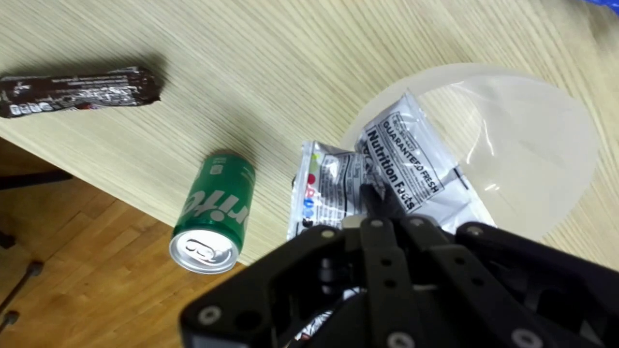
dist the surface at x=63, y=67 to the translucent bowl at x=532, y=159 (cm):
41.5
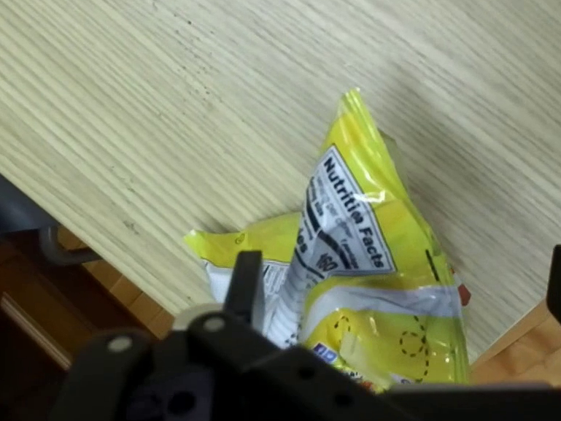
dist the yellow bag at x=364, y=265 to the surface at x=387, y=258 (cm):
0.9
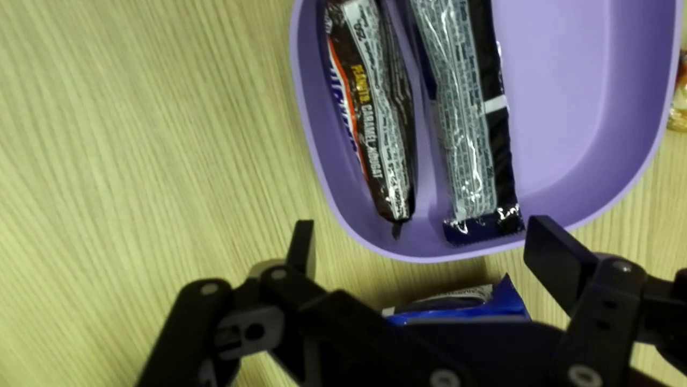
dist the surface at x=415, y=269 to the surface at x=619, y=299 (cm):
17.5
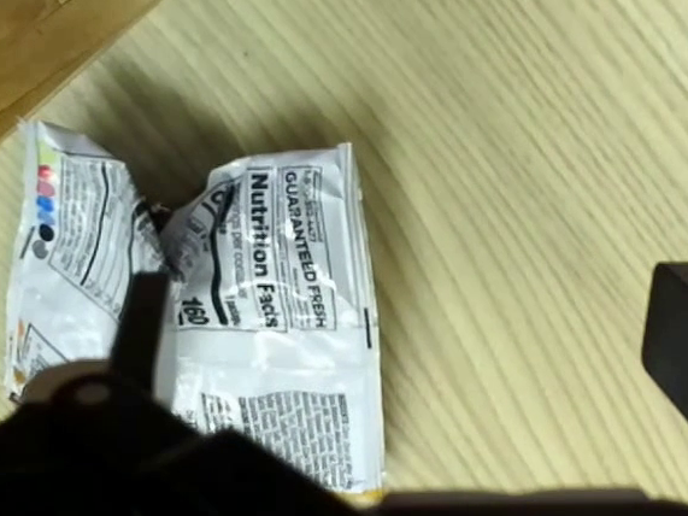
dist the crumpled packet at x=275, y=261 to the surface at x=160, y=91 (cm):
6.2
